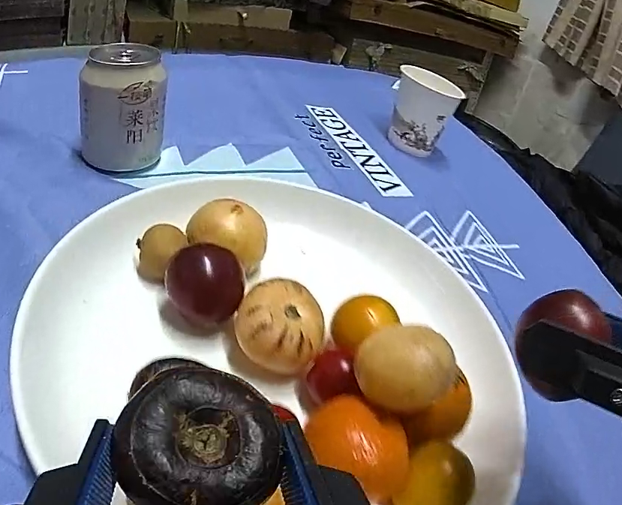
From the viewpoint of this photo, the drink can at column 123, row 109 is 0.293 metres away.
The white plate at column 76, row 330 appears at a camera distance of 0.196 metres.
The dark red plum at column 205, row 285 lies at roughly 0.211 metres from the camera.
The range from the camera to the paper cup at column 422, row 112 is 0.466 metres.
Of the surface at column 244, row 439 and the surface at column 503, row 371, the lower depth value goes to the surface at column 244, row 439.
